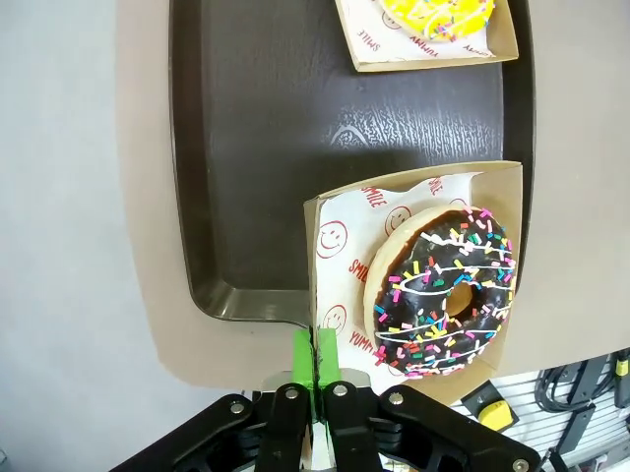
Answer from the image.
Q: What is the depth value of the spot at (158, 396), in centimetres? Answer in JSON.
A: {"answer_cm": 93.3}
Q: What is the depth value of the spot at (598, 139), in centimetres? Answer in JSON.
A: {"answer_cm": 25.9}
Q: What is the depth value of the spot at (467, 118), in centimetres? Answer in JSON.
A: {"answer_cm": 26.2}
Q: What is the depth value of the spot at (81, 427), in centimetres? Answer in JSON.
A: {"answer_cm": 113.5}
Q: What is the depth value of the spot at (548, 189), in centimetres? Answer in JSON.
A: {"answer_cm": 27.7}
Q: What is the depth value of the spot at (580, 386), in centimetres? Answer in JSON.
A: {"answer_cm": 51.8}
